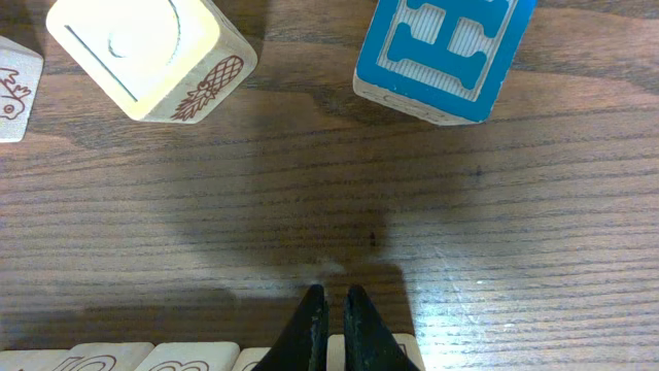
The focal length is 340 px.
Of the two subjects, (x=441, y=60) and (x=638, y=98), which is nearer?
(x=441, y=60)

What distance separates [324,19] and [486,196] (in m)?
0.07

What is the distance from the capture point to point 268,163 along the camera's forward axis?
0.10m

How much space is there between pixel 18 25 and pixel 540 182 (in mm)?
168

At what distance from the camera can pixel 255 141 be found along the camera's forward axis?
0.10 m

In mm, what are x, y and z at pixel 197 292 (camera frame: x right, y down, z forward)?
(-46, 36, 114)

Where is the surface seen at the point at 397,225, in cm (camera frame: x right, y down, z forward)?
(2.1, 1.3, 10.7)

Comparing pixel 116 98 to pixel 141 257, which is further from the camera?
pixel 141 257

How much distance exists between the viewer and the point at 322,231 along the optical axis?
0.11 metres

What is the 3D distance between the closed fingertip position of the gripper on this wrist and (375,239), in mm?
25

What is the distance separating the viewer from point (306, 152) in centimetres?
10.4

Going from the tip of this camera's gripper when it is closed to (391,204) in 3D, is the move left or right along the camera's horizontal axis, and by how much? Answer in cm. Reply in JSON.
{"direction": "right", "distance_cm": 2.0}

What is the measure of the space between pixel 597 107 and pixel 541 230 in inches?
1.56

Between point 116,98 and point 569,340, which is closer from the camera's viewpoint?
point 116,98

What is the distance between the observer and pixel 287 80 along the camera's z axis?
101 millimetres

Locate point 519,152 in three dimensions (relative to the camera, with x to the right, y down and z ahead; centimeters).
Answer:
(5.7, -1.0, 10.1)

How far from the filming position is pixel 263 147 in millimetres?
105

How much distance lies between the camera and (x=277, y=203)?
107 mm

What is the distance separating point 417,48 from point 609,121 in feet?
0.23

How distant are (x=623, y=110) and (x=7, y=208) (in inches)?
7.83

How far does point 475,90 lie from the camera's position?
0.07 meters

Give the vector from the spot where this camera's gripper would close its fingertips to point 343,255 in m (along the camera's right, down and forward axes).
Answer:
(0.005, -0.011, 0.014)

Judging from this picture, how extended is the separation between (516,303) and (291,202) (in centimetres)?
8.0

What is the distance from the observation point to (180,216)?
11.0 centimetres

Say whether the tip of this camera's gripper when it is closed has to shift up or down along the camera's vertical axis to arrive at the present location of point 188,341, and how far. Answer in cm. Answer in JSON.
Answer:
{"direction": "down", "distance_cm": 2.1}
